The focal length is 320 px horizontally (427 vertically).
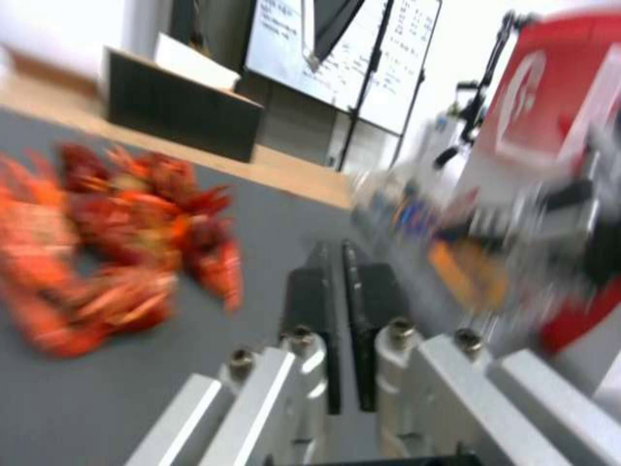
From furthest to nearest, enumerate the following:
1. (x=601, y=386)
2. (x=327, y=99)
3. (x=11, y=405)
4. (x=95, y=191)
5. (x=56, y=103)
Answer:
(x=327, y=99)
(x=56, y=103)
(x=601, y=386)
(x=95, y=191)
(x=11, y=405)

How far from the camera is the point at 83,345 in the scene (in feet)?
0.508

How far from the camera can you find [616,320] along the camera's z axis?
12.88 inches

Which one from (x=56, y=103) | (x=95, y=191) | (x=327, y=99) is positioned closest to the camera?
(x=95, y=191)

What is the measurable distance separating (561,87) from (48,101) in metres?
0.684

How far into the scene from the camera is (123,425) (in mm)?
140

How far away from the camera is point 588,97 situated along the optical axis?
13.00 inches

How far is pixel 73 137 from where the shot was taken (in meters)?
0.364

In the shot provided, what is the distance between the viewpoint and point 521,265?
24.6 cm

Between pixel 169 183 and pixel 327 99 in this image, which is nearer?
pixel 169 183

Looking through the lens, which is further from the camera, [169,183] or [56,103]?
[56,103]

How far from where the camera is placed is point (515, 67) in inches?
18.01

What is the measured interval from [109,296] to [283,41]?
2264 millimetres

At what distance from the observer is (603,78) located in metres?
0.324

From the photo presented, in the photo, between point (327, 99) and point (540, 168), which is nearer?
point (540, 168)

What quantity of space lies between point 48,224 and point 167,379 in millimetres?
102

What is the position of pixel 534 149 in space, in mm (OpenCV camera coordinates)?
(295, -84, 410)

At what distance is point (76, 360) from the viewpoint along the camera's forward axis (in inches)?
6.09

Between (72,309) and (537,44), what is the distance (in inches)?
21.81

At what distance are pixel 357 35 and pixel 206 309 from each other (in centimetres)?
243.5

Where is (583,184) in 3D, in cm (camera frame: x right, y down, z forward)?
(18.7, -2.6, 21.3)

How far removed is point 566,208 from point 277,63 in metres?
2.235

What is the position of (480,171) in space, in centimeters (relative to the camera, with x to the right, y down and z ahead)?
(27.2, -7.6, 49.9)
